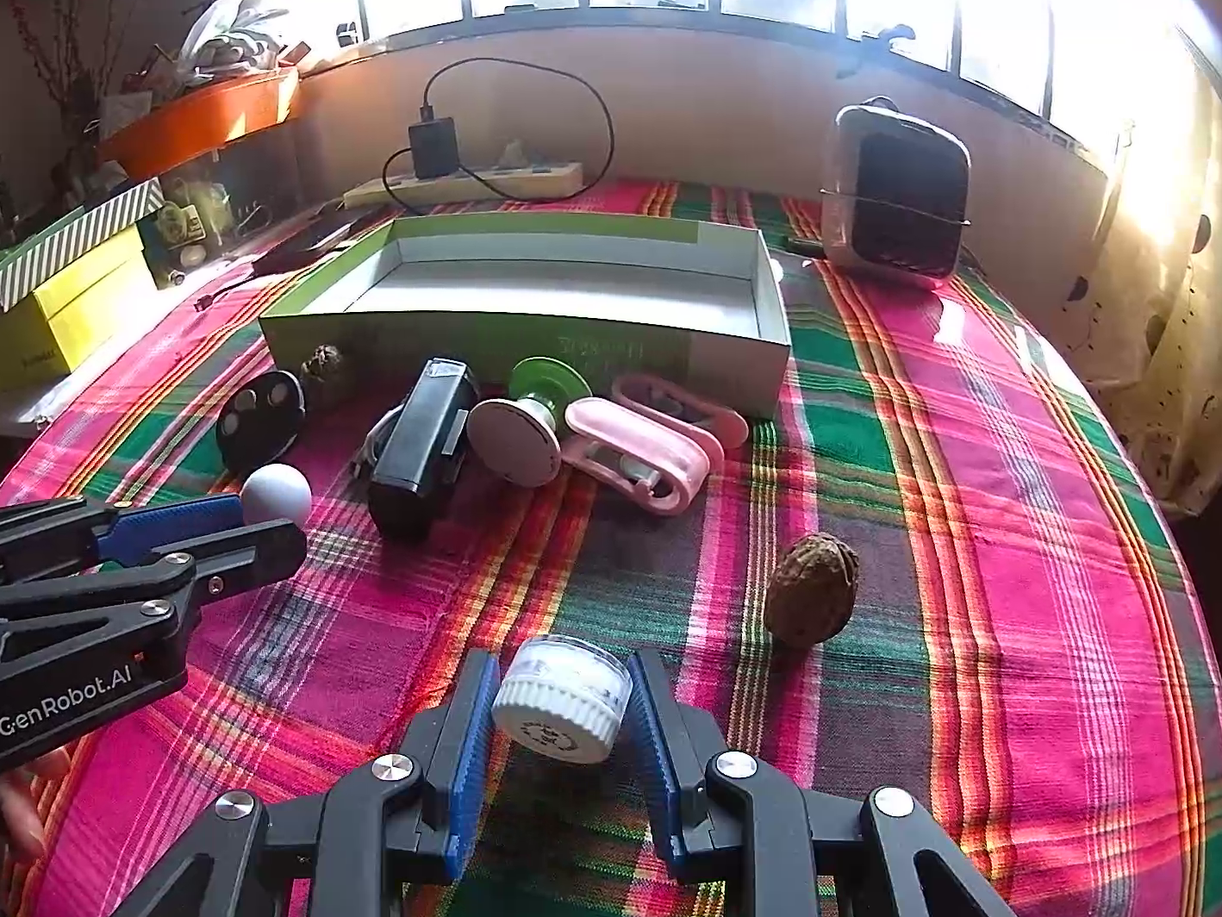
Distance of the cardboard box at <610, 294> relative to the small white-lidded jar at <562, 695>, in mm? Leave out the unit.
239
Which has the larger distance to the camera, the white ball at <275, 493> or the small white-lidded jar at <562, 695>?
white ball
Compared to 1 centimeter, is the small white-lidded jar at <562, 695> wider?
yes
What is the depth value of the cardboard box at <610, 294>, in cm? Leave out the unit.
27.1
